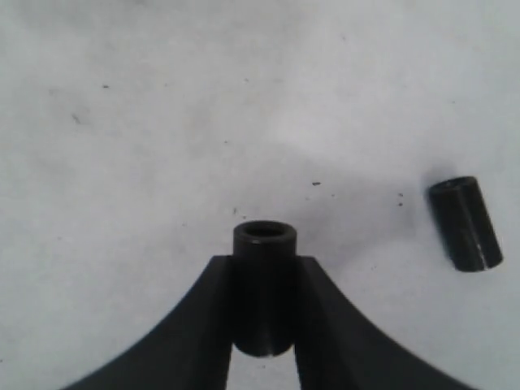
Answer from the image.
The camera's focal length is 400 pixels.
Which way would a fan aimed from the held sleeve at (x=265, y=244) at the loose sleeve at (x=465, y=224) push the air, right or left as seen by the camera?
right
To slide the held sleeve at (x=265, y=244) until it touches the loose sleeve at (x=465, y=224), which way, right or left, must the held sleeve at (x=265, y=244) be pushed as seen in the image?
right
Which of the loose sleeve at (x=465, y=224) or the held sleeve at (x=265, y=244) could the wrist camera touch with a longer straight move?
the loose sleeve
